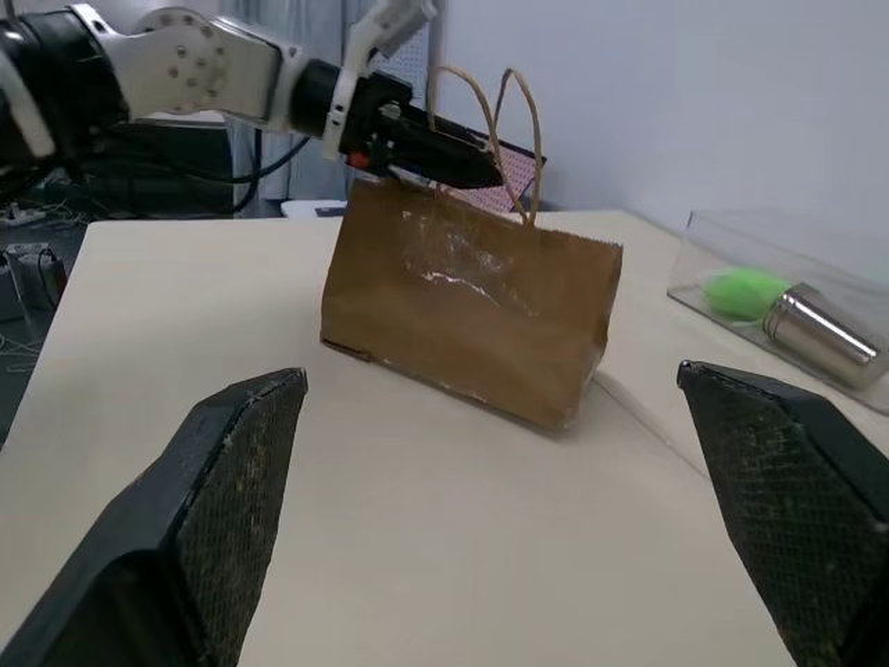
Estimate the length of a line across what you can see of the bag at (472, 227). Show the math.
Real span ≈ 18.7 cm
Edges: (356, 183), (617, 283)
Span in pixels = √((617 − 356)² + (283 − 183)²) = 280 px
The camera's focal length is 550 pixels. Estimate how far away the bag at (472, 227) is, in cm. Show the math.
Depth = focal length × real span / span in pixels = 550 × 18.7 / 280 = 36.7 cm
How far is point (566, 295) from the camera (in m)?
0.344
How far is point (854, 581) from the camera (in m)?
0.060
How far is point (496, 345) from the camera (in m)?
0.358
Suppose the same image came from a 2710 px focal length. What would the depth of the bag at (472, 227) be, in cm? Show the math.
Depth = focal length × real span / span in pixels = 2710 × 18.7 / 280 = 181.0 cm
